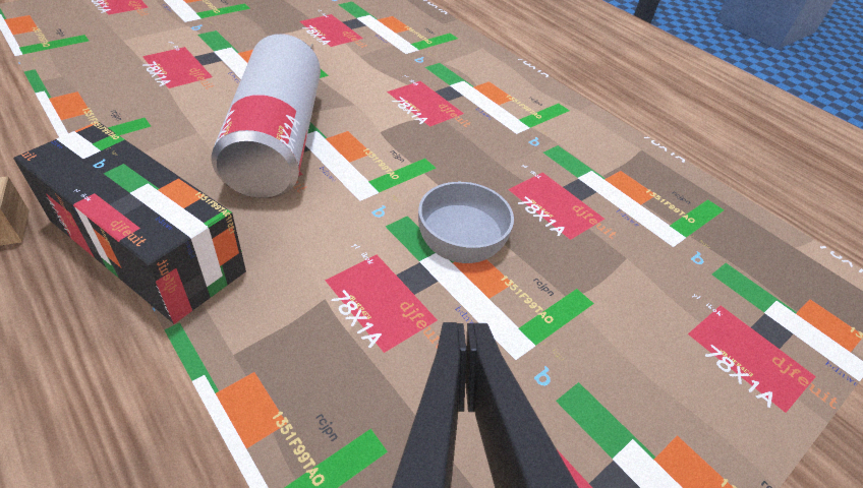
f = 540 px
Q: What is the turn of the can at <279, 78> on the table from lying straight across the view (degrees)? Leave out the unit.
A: 88
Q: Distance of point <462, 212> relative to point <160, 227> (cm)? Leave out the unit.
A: 18.2
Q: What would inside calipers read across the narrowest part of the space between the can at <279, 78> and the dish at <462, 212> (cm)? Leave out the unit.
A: 7.9
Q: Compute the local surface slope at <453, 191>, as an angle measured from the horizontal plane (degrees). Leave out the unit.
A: 84
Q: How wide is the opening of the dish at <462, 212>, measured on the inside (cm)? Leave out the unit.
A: 5.6
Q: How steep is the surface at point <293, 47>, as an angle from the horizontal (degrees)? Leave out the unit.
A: 22
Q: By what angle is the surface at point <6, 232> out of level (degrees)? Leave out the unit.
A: 90
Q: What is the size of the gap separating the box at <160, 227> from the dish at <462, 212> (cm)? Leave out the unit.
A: 10.5
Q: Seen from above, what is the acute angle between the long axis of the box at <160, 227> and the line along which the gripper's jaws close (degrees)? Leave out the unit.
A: 35
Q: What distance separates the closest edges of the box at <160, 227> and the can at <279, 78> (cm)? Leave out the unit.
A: 3.2
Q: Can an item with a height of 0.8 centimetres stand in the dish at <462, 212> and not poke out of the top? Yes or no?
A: Yes
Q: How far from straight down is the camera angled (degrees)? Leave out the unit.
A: 44
